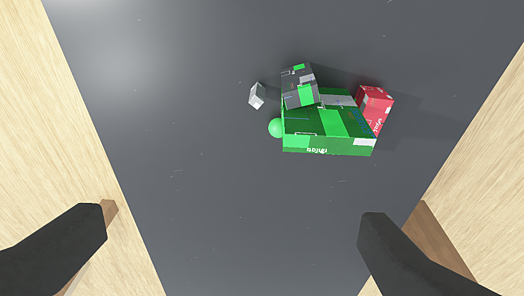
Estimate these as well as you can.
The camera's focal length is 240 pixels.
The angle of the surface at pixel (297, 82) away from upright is 0°.
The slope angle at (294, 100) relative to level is 0°.
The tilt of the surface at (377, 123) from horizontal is 0°.
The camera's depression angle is 53°.
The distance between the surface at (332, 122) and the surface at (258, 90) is 14.3 cm.
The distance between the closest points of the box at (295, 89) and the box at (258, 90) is 3.5 cm.
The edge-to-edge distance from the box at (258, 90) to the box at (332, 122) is 2.9 cm.
